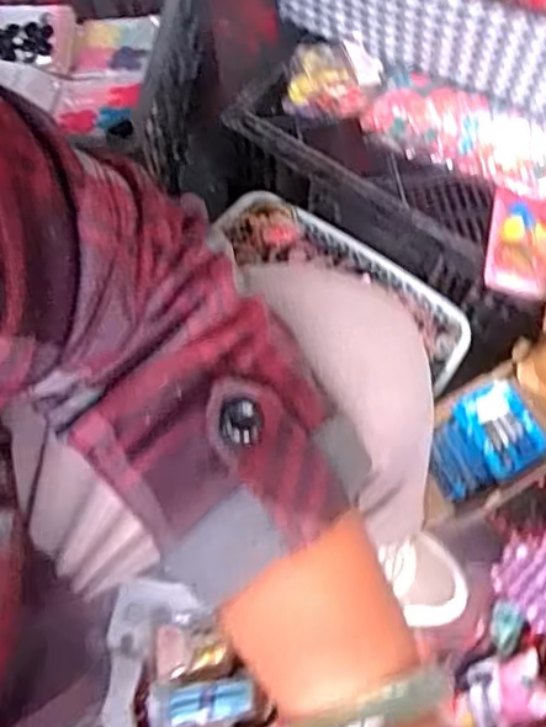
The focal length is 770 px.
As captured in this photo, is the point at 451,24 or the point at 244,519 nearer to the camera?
the point at 244,519

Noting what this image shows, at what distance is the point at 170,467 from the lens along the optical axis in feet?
1.052

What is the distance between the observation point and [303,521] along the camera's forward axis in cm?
30.3

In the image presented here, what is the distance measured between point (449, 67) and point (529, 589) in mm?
515

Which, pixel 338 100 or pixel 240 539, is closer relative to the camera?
pixel 240 539

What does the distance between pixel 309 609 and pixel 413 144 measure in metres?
0.560

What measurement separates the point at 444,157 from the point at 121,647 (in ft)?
1.868

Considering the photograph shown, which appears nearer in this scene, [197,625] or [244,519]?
[244,519]

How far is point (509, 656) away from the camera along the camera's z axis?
2.549 ft

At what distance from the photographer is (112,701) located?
756mm

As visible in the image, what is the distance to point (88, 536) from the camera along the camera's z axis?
0.446 metres

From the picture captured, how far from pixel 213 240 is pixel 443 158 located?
18.27 inches

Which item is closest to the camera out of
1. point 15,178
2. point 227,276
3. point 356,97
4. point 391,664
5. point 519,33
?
point 15,178

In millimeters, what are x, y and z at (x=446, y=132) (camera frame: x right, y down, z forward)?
(170, -226, 725)

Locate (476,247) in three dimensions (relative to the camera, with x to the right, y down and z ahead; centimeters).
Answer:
(19.7, -11.4, 73.3)

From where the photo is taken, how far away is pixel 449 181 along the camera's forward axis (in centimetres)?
75.3

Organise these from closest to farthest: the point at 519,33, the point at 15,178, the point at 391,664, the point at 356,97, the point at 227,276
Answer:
the point at 15,178
the point at 391,664
the point at 227,276
the point at 519,33
the point at 356,97

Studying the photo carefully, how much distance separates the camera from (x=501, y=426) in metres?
0.766

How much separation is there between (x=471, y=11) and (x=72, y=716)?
1.975ft

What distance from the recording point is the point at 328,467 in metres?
0.320

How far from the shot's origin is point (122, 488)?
341mm

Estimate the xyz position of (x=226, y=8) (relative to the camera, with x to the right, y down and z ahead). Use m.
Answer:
(-0.077, -0.582, 1.196)

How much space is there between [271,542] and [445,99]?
572 mm
